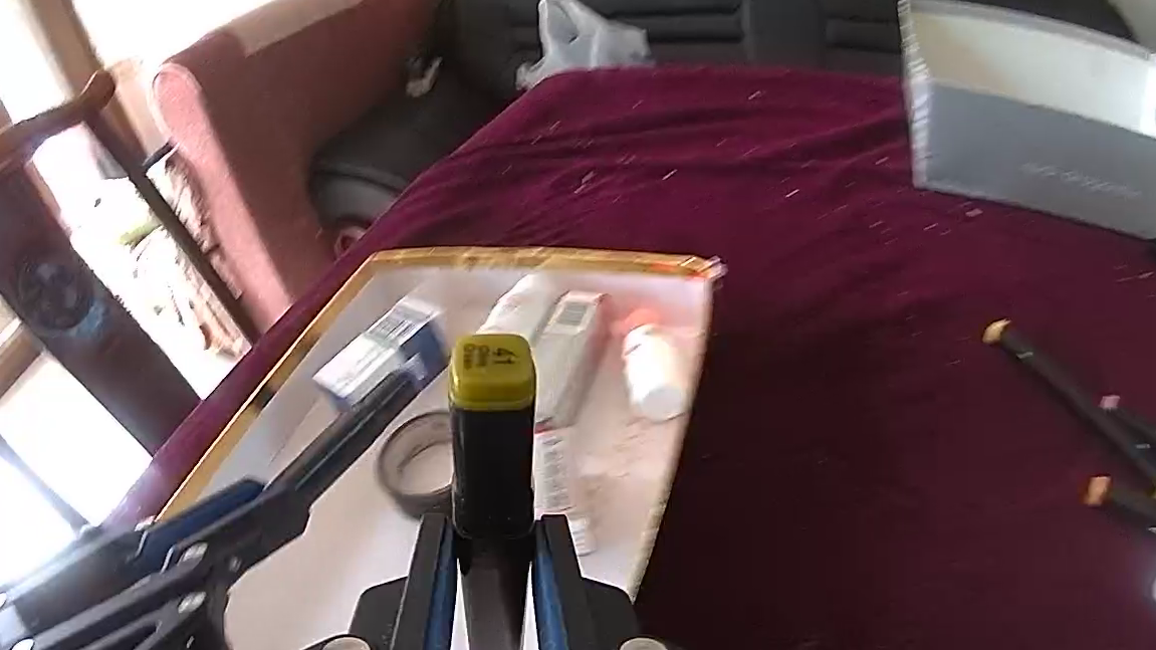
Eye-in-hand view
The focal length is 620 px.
Q1. The black tape roll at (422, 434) is where the white bottle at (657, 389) has to end up. Which way does it move, left or right?
A1. left

Q2. In this gripper camera view, is the yellow cap at (489, 371) too wide to fit between fingers that open to 1 in? True or false?
A2. false

Q3. In the photo, is the black tape roll further right or further left than the maroon cloth at (924, 557)?
A3. left

Q4. Which direction in the image, down or up, should the maroon cloth at (924, 557) be moved toward the black tape roll?
A4. up

Q5. If a person carried the maroon cloth at (924, 557) to the black tape roll, would they be moving it farther from the camera or closer to the camera?
A5. farther

Q6. Against the maroon cloth at (924, 557), is the yellow cap at (489, 371) down or up in the picture?
A6. up

Q7. Is the yellow cap at (489, 371) on the right-hand or left-hand side of the maroon cloth at (924, 557) in this picture?
A7. left

